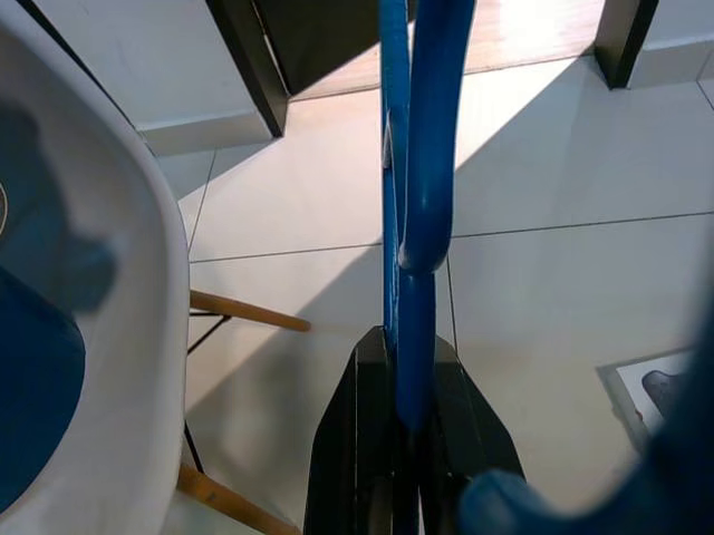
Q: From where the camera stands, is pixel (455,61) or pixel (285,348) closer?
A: The closer one is pixel (455,61).
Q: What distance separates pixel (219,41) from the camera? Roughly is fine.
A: Estimated at 101 centimeters.
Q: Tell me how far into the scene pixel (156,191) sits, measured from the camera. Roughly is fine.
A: I'd estimate 44 centimeters.
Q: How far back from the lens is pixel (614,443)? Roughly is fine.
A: 65 centimeters or so.
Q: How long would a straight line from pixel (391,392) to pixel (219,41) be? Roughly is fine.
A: Straight line: 111 centimeters.
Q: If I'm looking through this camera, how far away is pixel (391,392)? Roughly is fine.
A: 7 centimeters.
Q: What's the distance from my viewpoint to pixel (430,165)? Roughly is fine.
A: I'd estimate 6 centimeters.
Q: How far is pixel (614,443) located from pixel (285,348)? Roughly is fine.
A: roughly 54 centimeters
